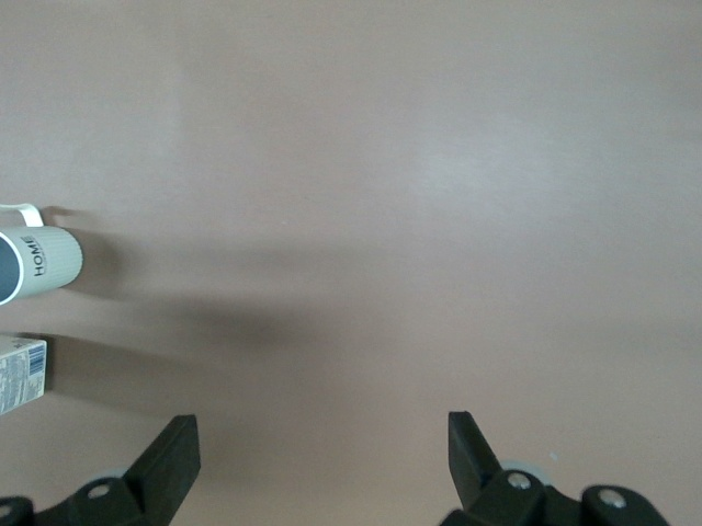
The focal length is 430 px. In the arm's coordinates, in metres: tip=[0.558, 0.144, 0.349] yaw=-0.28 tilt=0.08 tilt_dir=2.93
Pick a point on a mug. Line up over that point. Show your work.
Mug: pixel (38, 261)
Spot straight below the gripper: (365, 279)
Offset right in the picture ~ -0.346 m
Offset up in the picture ~ 0.033 m
Picture right, in the arm's axes = (cos(yaw), sin(yaw)) = (cos(-0.28), sin(-0.28)) = (0.961, -0.276)
Picture up, in the arm's axes = (-sin(yaw), cos(yaw)) = (0.276, 0.961)
Move = offset right * picture right + offset up * picture up = -0.346 * (0.961, -0.276) + 0.033 * (0.276, 0.961) = (-0.323, 0.127) m
New position = tip + move = (0.558, 0.144) + (-0.323, 0.127) = (0.235, 0.271) m
Distance to move = sqrt((-0.323)**2 + 0.127**2) = 0.347 m
Lined up before moving (within 0.02 m)? 0.347 >= 0.02, so no
